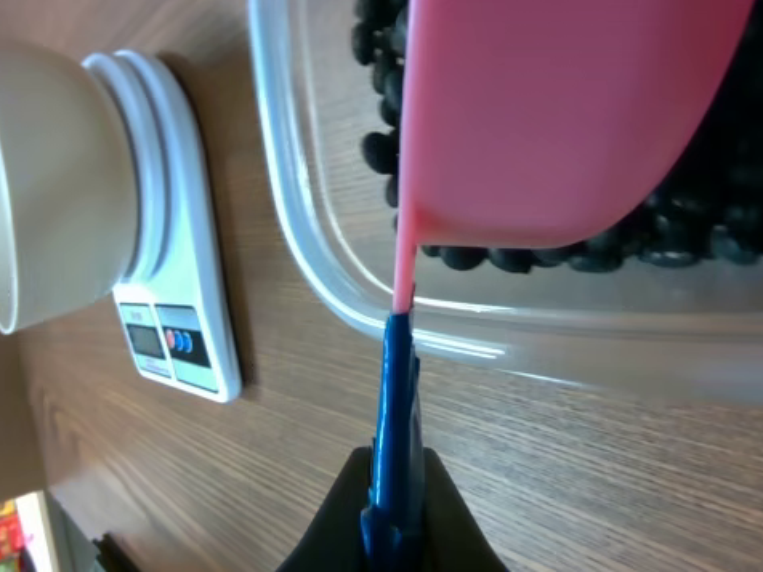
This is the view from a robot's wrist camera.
The left-right offset of the scale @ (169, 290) with respect to the end effector is 141 mm to the left.
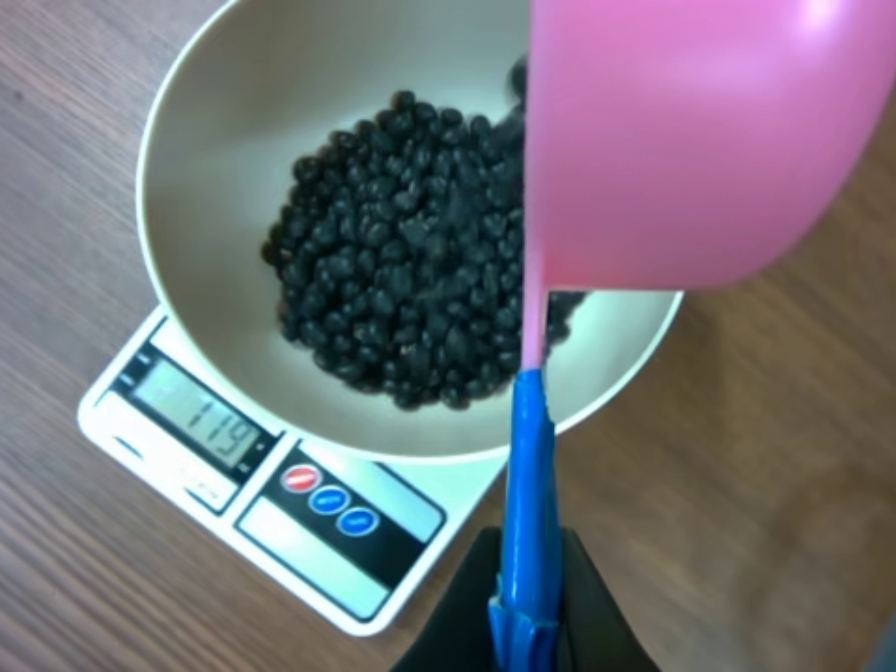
The left-right offset of the bowl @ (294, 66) with respect to the end effector is 83 mm to the left.
